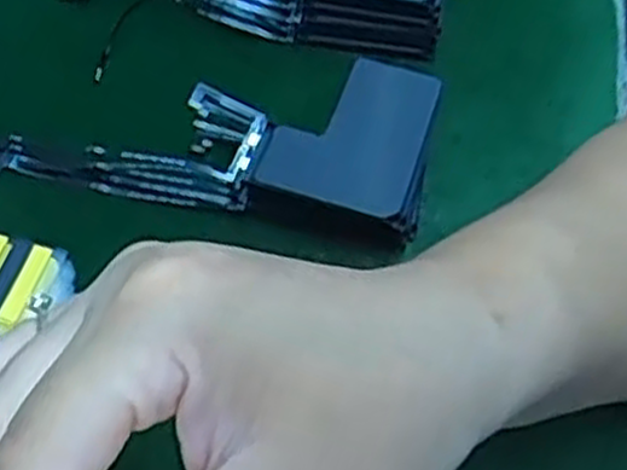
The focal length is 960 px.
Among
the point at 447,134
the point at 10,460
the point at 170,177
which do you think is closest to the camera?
the point at 10,460

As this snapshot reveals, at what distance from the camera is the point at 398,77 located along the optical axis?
384 mm

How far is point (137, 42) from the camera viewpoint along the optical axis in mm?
403

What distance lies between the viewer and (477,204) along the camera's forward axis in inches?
14.95

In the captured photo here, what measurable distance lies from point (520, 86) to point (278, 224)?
13.4 centimetres

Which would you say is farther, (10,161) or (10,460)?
(10,161)

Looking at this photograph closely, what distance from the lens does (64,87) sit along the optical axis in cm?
39.1

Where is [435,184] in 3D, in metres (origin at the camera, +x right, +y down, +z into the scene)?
(0.048, -0.020, 0.384)

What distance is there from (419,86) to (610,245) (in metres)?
0.154

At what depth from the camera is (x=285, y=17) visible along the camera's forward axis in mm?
416

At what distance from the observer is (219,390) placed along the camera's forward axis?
6.96 inches

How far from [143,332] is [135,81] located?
9.43 inches

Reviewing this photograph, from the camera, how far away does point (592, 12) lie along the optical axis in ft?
1.487

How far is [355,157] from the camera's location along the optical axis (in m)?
0.356

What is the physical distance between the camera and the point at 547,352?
220 mm

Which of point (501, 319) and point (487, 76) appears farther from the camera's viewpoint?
point (487, 76)

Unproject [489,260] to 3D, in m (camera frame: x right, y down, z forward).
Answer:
(0.040, 0.005, 0.227)

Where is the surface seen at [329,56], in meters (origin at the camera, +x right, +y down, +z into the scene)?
(0.007, -0.080, 0.425)

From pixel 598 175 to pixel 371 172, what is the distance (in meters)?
0.092

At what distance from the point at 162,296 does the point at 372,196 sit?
0.567 feet

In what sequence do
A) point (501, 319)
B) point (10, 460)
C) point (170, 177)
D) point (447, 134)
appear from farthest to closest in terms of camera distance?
point (447, 134) → point (170, 177) → point (501, 319) → point (10, 460)

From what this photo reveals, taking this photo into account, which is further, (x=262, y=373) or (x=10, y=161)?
(x=10, y=161)

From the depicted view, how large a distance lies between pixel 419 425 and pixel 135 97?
242 mm
